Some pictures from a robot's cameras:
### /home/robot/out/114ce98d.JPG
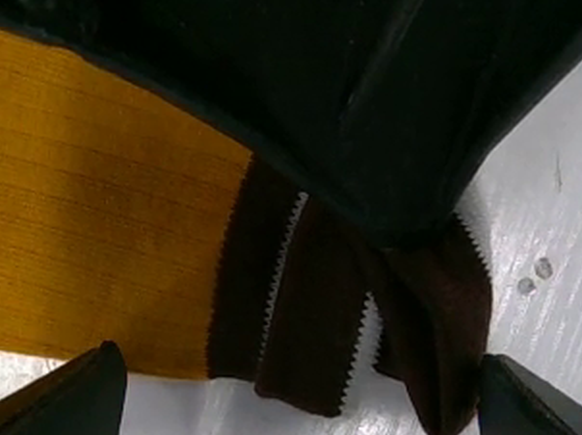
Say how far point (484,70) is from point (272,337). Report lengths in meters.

The distance from point (484,70) to point (272,337) is 0.072 metres.

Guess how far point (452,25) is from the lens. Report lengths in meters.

The depth of point (452,25) is 0.097 metres.

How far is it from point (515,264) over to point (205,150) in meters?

From point (515,264) to point (205,150) it is 0.069 metres.

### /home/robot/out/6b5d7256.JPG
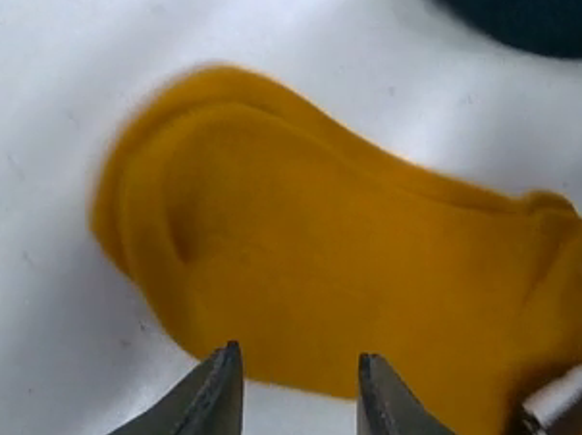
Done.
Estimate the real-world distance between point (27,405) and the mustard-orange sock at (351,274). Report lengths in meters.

The distance separating point (27,405) and the mustard-orange sock at (351,274) is roughly 0.112 metres.

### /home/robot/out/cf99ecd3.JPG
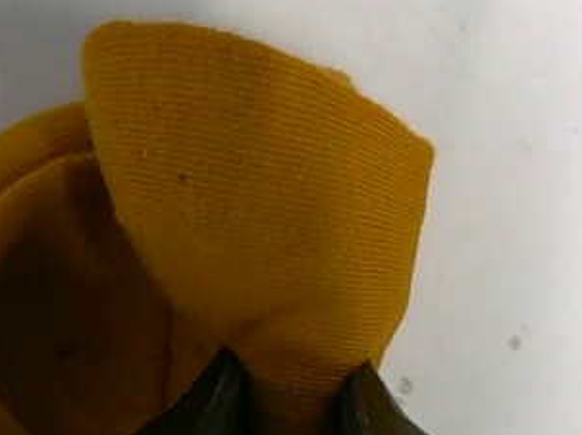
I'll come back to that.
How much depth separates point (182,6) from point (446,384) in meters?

The distance from the camera to point (446,384) minus the distance to point (182,6) comes out to 0.043 metres.

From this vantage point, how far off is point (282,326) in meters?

Looking through the camera, point (282,326) is about 0.123 metres away.

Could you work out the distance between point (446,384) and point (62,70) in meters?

Point (446,384) and point (62,70) sit about 0.125 metres from each other.

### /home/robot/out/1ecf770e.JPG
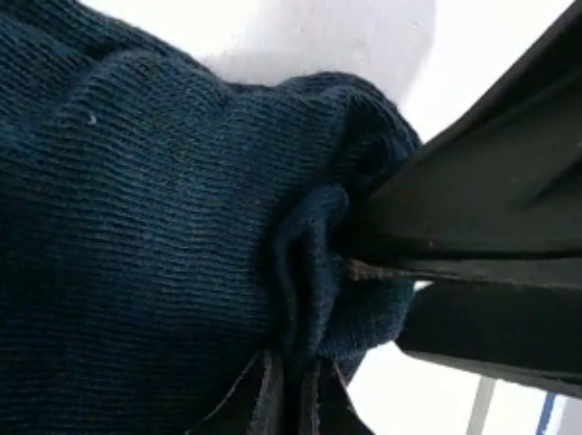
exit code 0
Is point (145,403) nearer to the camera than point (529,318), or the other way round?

Of point (529,318) and point (145,403), nearest the camera position is point (145,403).

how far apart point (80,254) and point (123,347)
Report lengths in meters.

A string stretched from point (80,254) to point (123,347) would measure 0.018 metres.

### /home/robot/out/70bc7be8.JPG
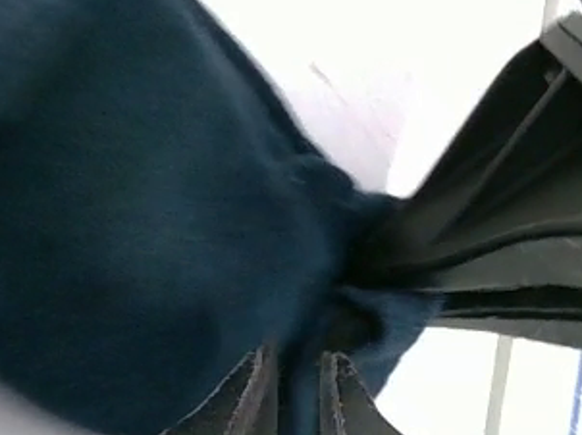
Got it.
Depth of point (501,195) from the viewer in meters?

The camera is separated from point (501,195) by 0.165 metres.

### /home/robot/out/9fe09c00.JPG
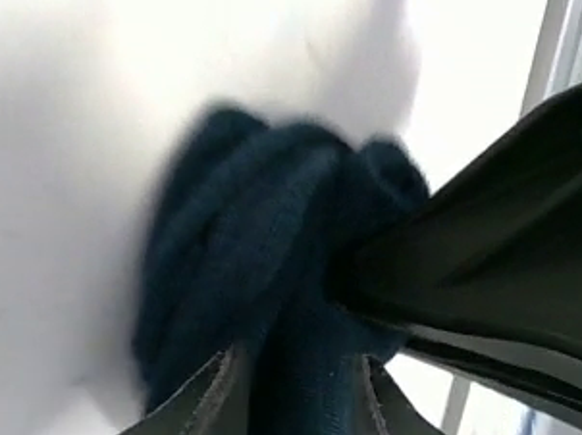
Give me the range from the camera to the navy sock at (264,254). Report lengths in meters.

In this image, the depth of the navy sock at (264,254) is roughly 0.159 metres.

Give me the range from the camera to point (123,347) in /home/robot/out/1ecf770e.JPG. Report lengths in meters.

From where the picture was taken, point (123,347) in /home/robot/out/1ecf770e.JPG is about 0.111 metres away.

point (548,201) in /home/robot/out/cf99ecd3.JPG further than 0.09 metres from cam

Yep.

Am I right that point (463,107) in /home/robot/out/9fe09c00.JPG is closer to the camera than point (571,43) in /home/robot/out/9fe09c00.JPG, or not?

Yep.

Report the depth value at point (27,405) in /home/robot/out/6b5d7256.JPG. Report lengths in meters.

The z-distance from the camera to point (27,405) in /home/robot/out/6b5d7256.JPG is 0.224 metres.

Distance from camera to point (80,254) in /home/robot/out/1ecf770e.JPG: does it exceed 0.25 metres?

Nope.

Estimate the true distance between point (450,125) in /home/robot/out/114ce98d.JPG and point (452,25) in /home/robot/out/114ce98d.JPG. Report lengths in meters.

A straight line from point (450,125) in /home/robot/out/114ce98d.JPG to point (452,25) in /home/robot/out/114ce98d.JPG would be 0.020 metres long.

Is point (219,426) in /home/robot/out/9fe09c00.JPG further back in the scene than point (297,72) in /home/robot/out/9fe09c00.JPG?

Nope.

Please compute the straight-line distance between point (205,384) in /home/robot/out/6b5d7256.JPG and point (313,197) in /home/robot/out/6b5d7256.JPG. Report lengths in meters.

Taking depth into account, point (205,384) in /home/robot/out/6b5d7256.JPG and point (313,197) in /home/robot/out/6b5d7256.JPG are 0.142 metres apart.

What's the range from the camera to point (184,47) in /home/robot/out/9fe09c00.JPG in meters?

The range from the camera to point (184,47) in /home/robot/out/9fe09c00.JPG is 0.158 metres.

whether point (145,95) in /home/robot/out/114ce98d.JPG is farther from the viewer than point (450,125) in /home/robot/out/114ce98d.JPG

Yep.

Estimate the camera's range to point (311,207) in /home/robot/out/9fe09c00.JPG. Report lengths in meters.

Point (311,207) in /home/robot/out/9fe09c00.JPG appears at a camera distance of 0.168 metres.

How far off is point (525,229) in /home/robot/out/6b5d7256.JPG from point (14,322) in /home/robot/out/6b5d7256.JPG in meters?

As the crow flies, point (14,322) in /home/robot/out/6b5d7256.JPG to point (525,229) in /home/robot/out/6b5d7256.JPG is 0.183 metres.

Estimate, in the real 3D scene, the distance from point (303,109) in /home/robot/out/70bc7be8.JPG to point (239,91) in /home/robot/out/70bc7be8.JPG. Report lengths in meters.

Point (303,109) in /home/robot/out/70bc7be8.JPG and point (239,91) in /home/robot/out/70bc7be8.JPG sit about 0.031 metres from each other.

